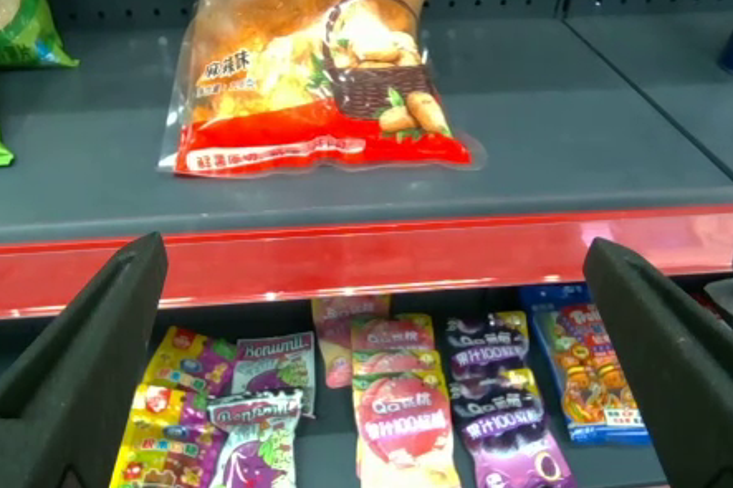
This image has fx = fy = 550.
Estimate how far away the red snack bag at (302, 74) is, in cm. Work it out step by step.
Physical span ~ 15.0 cm
Edge pixels: (179, 74), (427, 74)
Apparent span = 427 - 179 = 248 px
Distance = focal length * physical span / apparent span = 550 * 15.0 / 248 = 33.3 cm
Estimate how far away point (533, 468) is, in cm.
62.2
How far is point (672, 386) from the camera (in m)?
0.093
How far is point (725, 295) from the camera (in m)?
0.766
